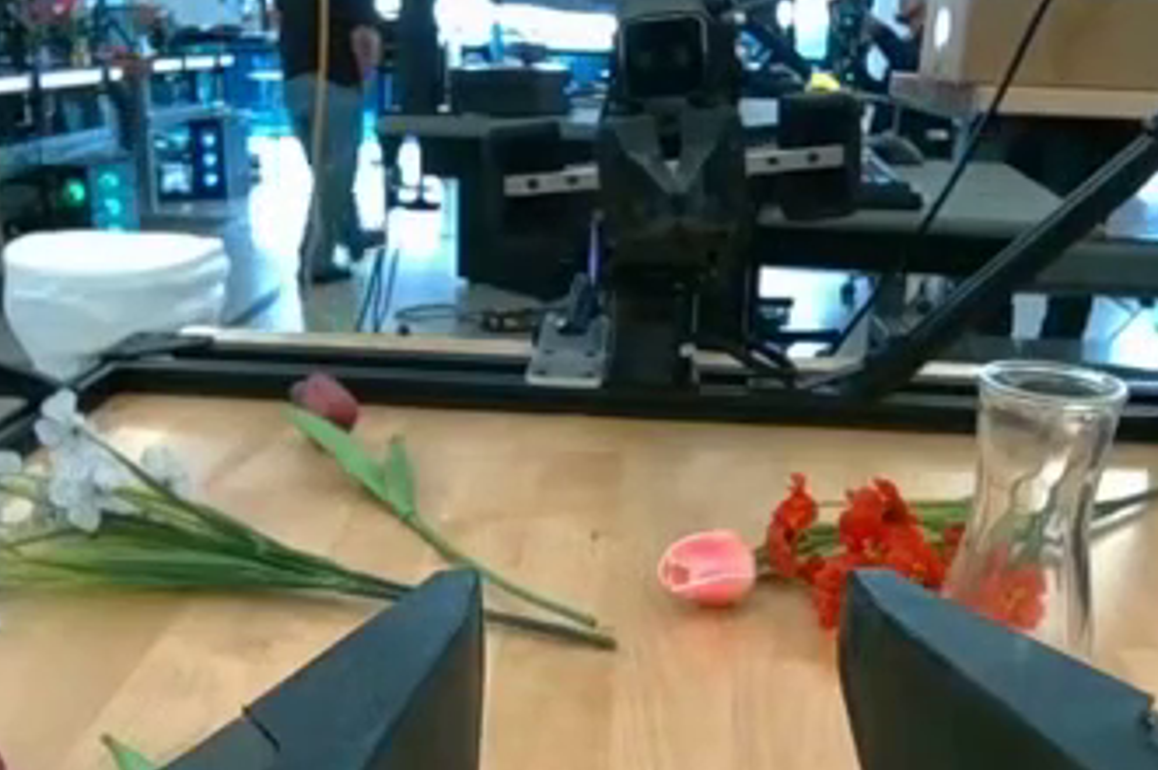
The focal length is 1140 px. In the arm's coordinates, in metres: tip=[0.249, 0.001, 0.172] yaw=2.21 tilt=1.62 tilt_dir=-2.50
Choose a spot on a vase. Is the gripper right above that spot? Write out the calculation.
Vase: pixel (1054, 407)
Going straight down, the gripper lands: below the picture
Gap right in the picture ≈ 0.175 m
Gap up in the picture ≈ 0.319 m
Picture right, in the arm's axes = (cos(yaw), sin(yaw)) = (cos(2.21), sin(2.21)) = (-0.597, 0.803)
Picture up, in the arm's axes = (-sin(yaw), cos(yaw)) = (-0.803, -0.597)
Move = gap right · picture right + gap up · picture up = 0.175 · (-0.597, 0.803) + 0.319 · (-0.803, -0.597) = (-0.361, -0.050) m
New position = tip + move = (0.249, 0.001) + (-0.361, -0.050) = (-0.112, -0.049) m
Length of the move = √((-0.361)² + (-0.050)²) = 0.364 m
Lined up (within 0.02 m)? 0.364 ≥ 0.02, so no
